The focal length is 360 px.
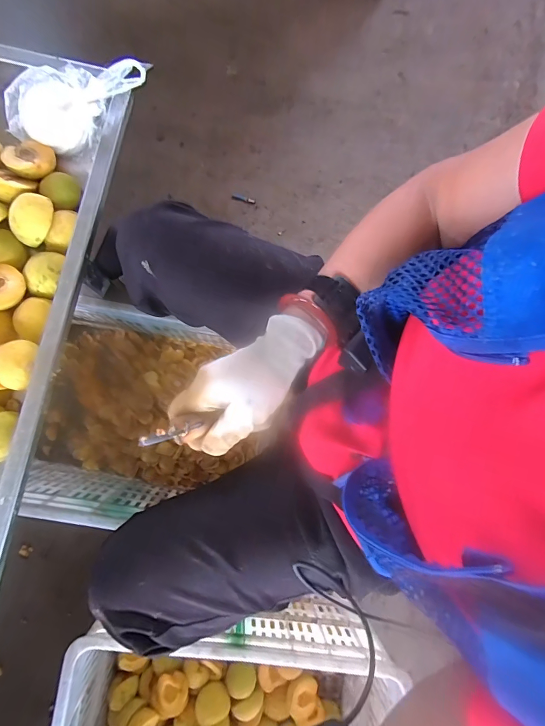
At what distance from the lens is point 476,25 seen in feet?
3.443

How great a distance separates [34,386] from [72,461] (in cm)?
49.5

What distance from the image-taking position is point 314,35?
1.133 m

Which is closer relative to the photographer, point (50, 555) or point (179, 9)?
point (50, 555)

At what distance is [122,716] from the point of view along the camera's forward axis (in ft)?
2.418

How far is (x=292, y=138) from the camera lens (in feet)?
3.248

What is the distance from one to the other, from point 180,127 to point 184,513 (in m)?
1.000

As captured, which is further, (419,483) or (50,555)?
(50,555)

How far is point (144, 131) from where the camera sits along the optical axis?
37.16 inches

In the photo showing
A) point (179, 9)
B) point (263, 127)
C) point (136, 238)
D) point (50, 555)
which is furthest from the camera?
point (179, 9)

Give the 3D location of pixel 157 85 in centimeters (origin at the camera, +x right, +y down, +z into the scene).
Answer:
(-31.7, -76.5, 92.4)

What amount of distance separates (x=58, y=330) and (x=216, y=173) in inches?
29.16

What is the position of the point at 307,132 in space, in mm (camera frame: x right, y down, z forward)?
(99, -672, 993)

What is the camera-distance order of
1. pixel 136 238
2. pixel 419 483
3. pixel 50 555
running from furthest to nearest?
1. pixel 50 555
2. pixel 136 238
3. pixel 419 483

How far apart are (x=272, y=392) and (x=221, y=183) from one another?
0.856 metres

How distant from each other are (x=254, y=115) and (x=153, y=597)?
116.3cm

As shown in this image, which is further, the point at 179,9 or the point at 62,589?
the point at 179,9

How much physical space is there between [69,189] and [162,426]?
477 millimetres

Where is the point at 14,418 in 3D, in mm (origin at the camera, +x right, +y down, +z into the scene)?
(-309, 65, 422)

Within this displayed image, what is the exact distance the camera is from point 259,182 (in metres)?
0.959

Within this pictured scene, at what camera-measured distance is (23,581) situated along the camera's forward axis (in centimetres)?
81.1

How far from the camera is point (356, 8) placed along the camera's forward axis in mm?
1100

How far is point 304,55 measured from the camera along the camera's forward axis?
1.114 meters
